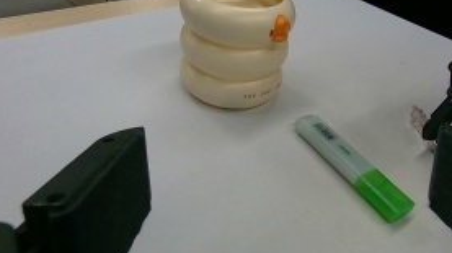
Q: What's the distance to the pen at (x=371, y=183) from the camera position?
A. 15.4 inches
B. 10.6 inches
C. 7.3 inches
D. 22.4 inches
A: B
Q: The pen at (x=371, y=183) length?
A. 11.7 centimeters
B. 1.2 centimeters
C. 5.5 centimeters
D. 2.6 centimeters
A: A
